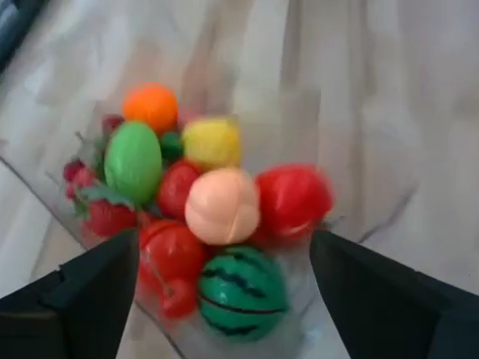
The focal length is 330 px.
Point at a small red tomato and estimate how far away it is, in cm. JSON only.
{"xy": [296, 203], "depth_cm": 22.8}
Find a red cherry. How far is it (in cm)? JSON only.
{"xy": [178, 300], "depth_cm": 21.0}
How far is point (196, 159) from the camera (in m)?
0.27
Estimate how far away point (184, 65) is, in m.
0.37
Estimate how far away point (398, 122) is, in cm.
31.7
